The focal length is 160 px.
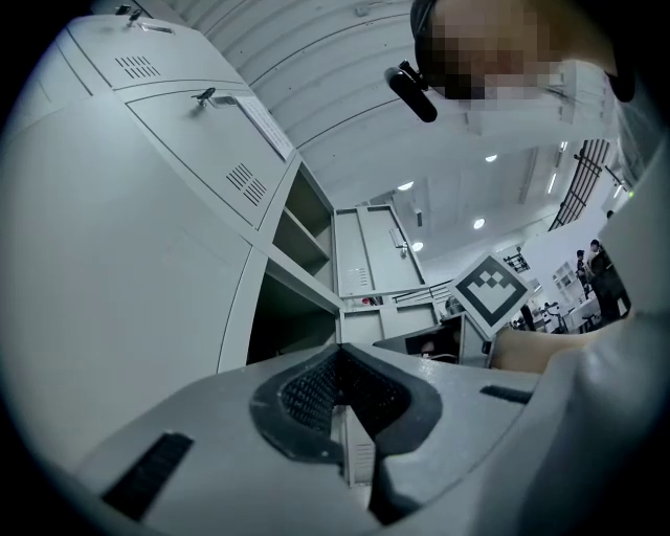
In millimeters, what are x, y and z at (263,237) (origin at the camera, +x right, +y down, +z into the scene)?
(-112, -47, 229)

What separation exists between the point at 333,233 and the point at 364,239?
0.131 m

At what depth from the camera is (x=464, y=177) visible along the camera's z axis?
3.198 meters

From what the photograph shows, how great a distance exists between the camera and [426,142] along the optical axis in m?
1.216

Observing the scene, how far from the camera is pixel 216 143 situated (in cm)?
17.2

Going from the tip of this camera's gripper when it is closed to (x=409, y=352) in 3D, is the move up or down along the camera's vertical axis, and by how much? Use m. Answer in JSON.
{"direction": "down", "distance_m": 0.042}

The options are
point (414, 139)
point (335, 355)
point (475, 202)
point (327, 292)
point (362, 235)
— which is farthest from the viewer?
point (475, 202)

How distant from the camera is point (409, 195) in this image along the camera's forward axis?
3952 mm

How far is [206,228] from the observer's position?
14.4cm

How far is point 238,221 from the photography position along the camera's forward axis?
0.190 metres

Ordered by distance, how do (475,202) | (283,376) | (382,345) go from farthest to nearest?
(475,202), (382,345), (283,376)

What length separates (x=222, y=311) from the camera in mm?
138

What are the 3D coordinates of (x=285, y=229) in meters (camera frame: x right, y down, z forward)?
(-0.154, -0.114, 0.458)

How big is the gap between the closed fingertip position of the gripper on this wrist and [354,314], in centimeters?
30.1

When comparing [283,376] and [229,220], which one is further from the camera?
[229,220]

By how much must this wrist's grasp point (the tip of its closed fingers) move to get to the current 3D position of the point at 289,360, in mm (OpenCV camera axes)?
(-35, 1, -29)

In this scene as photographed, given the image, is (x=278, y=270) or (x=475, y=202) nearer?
(x=278, y=270)

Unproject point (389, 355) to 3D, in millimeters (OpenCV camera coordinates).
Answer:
(33, 54, 87)

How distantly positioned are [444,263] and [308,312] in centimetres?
669.3

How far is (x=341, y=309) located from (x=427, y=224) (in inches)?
213.04

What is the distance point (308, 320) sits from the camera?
476 millimetres

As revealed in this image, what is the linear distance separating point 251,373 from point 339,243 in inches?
20.83

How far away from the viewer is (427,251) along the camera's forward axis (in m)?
5.643

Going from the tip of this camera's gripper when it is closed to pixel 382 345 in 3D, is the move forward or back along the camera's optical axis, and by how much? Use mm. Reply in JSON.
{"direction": "forward", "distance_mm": 65}

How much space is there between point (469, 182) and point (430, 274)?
3.545 meters

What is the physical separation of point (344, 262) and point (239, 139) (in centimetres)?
42.8

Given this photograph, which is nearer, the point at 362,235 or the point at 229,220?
the point at 229,220
